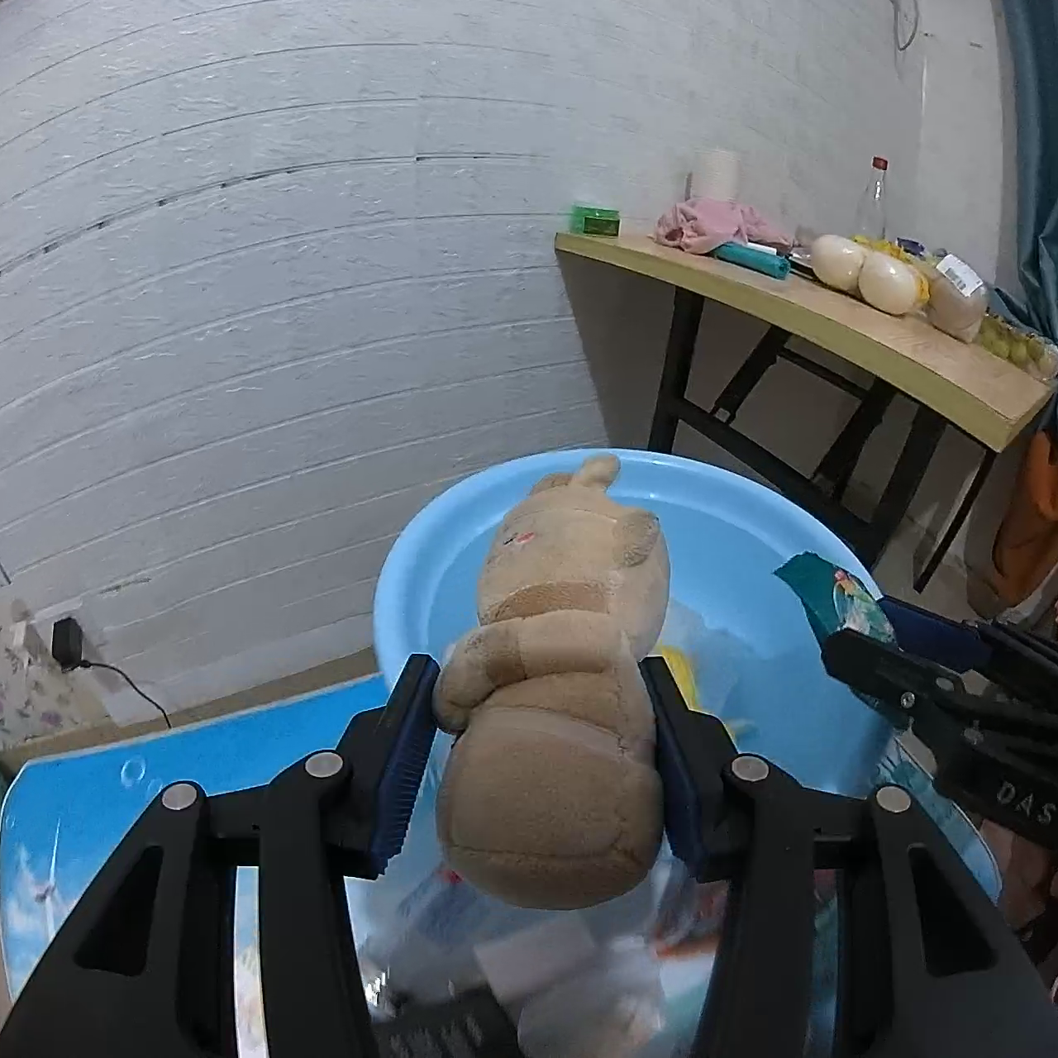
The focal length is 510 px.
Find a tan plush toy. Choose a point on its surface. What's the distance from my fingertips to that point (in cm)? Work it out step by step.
Where the fingertips would meet: at (531, 668), depth ≈ 13.1 cm
Tan plush toy: at (550, 798), depth ≈ 7.5 cm
Ahead = object depth - fingertip depth = 7.5 - 13.1 = -5.6 cm
Right of the fingertips ≈ 0.3 cm
Down from the fingertips ≈ 0.8 cm
Straight-line distance = sqrt(ahead^2 + right^2 + down^2) = sqrt((-5.6)^2 + 0.3^2 + 0.8^2) = 5.7 cm
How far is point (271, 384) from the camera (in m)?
0.54
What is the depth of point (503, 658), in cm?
9.6
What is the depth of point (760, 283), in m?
0.41
